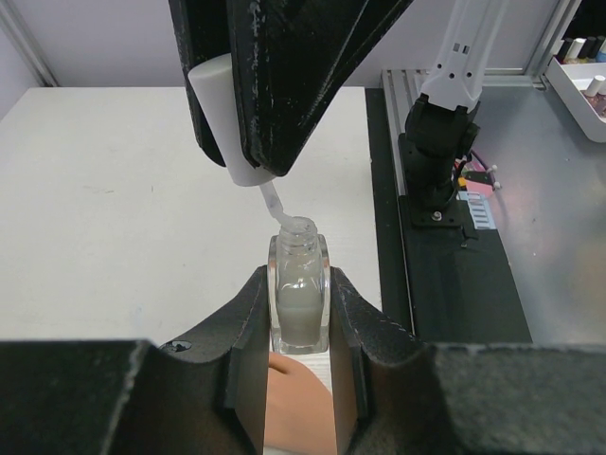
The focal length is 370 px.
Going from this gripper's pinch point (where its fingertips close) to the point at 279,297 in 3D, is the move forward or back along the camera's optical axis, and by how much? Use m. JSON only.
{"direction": "back", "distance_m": 0.029}

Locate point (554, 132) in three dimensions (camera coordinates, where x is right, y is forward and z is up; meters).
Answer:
(0.427, 0.629, 0.173)

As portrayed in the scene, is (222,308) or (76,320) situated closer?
(222,308)

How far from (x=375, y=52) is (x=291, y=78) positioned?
2.439ft

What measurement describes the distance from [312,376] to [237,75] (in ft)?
1.153

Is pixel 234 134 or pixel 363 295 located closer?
pixel 234 134

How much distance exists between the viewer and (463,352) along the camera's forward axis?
0.034 m

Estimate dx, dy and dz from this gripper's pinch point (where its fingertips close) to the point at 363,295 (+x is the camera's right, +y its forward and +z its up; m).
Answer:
(0.074, 0.314, -0.060)

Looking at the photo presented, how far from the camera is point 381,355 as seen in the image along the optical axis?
2.71 inches

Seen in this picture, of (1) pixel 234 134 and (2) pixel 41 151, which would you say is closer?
(1) pixel 234 134

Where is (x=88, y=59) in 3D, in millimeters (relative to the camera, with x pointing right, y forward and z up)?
(-453, 768, 363)

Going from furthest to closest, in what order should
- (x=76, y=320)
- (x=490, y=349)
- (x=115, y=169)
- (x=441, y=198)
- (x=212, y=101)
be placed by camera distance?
(x=115, y=169), (x=441, y=198), (x=76, y=320), (x=212, y=101), (x=490, y=349)

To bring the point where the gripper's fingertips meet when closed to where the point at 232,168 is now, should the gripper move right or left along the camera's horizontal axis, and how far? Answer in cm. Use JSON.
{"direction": "left", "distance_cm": 1.8}

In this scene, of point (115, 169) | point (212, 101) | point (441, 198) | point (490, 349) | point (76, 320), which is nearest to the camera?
point (490, 349)

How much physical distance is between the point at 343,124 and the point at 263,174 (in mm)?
595

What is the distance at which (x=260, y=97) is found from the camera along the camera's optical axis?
0.271 ft

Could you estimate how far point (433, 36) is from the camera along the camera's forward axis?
0.708 m

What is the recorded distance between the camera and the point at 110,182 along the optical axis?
1.949 ft

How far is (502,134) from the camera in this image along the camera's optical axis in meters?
0.630

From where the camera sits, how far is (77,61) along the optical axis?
2.535 ft

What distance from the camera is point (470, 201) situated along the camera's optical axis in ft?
1.784

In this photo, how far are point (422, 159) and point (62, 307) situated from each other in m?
0.515

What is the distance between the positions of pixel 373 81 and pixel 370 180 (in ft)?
1.046

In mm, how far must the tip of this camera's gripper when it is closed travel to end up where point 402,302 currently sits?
340

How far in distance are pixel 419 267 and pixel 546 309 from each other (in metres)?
0.154

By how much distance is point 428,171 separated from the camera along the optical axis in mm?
523

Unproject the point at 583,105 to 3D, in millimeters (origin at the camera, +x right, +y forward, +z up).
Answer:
(471, 621, 216)
